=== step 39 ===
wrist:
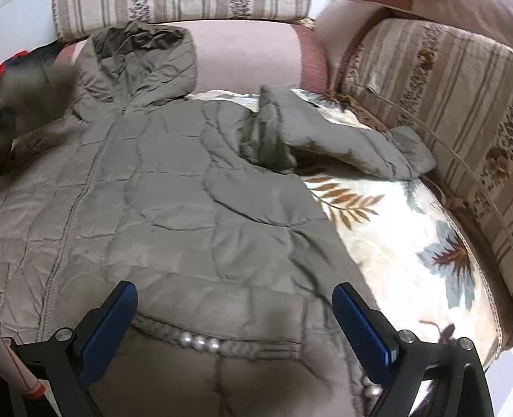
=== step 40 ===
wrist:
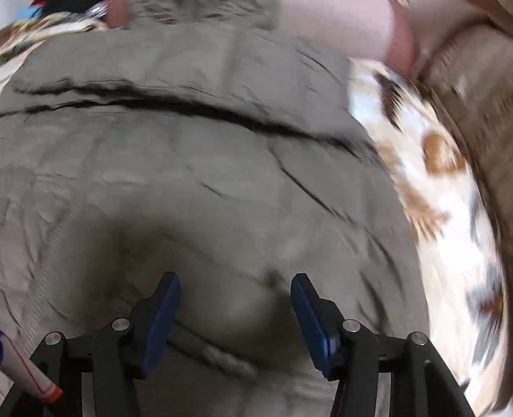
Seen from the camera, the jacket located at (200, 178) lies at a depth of 16.8cm.
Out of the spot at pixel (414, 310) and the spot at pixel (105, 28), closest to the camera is the spot at pixel (414, 310).
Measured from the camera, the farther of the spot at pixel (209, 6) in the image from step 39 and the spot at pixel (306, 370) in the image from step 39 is the spot at pixel (209, 6) in the image from step 39.
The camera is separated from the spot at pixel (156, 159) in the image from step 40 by 17.3cm.
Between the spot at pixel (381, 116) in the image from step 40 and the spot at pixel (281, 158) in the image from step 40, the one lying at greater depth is the spot at pixel (381, 116) in the image from step 40.
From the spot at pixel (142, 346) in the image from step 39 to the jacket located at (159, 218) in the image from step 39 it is 12.1cm.
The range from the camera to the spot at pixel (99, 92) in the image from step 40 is 18.8cm.
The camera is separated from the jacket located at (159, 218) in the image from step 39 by 21.6cm.
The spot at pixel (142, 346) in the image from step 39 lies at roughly 13.1cm from the camera.
